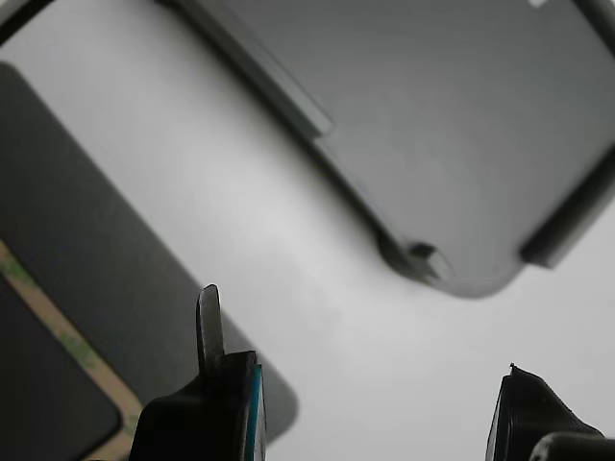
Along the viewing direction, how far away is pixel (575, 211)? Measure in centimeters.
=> 29.5 cm
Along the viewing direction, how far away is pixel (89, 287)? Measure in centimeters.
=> 29.8 cm
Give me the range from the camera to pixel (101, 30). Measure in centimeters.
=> 28.7 cm
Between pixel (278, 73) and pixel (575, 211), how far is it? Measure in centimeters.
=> 15.4 cm
